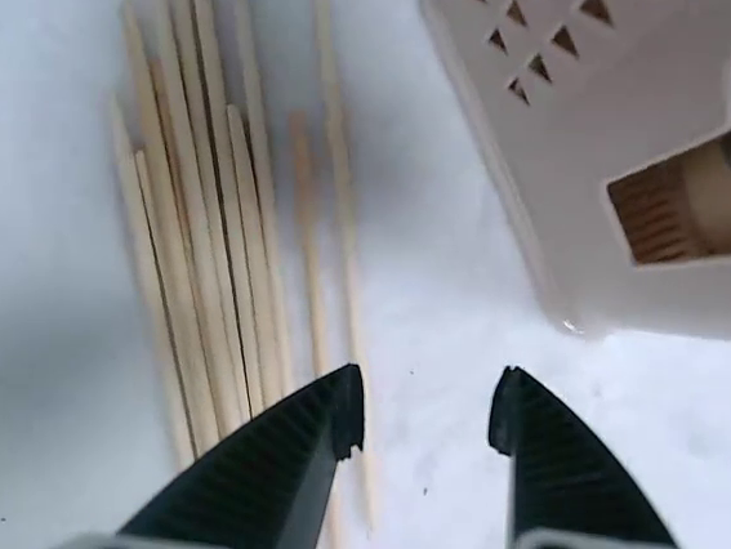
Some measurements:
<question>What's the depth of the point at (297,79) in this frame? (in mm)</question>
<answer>Close to 197 mm.</answer>
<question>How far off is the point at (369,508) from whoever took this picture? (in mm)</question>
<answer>The camera is 196 mm from the point at (369,508).</answer>
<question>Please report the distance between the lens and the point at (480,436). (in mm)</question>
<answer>Close to 200 mm.</answer>
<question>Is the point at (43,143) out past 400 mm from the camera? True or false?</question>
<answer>false</answer>
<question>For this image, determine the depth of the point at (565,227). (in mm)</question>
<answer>It's 179 mm away.</answer>
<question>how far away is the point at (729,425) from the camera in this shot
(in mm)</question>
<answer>Close to 212 mm.</answer>
